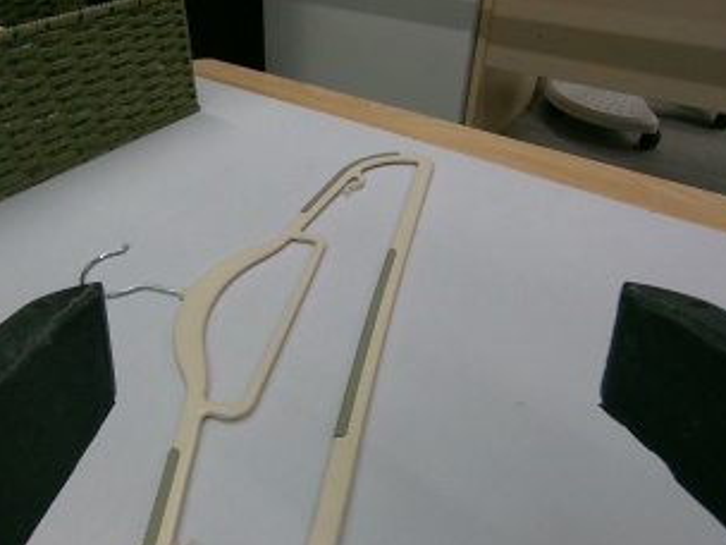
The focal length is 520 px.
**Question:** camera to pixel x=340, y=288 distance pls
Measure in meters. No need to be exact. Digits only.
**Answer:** 0.33

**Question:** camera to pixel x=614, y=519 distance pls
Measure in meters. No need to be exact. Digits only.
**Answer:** 0.23

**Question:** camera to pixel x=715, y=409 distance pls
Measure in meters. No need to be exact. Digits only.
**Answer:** 0.08

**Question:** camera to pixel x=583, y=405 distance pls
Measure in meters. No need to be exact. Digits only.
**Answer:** 0.27

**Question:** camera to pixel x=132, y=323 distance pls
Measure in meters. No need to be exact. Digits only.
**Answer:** 0.30

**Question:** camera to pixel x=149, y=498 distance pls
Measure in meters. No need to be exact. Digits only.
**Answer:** 0.22

